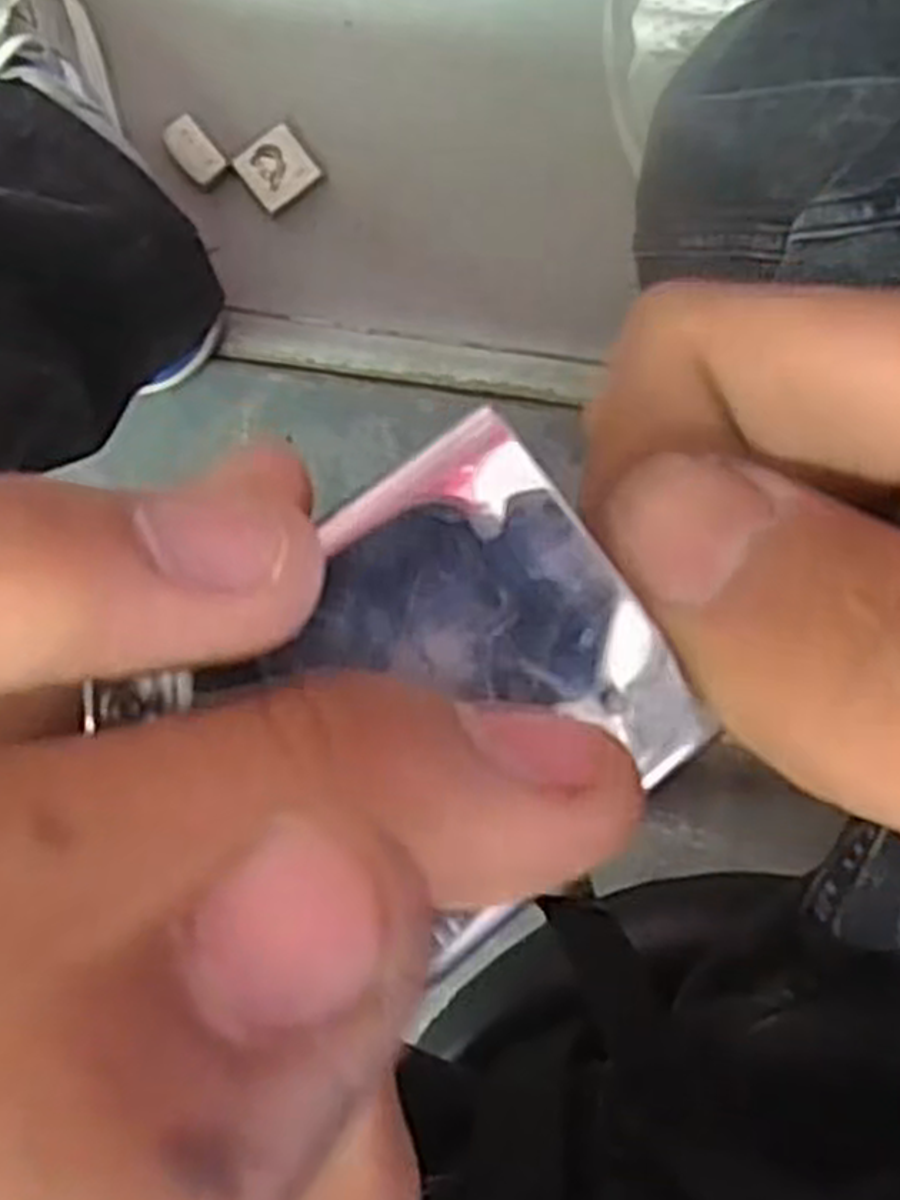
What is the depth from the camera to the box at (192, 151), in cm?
61.8
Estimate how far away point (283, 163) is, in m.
0.614
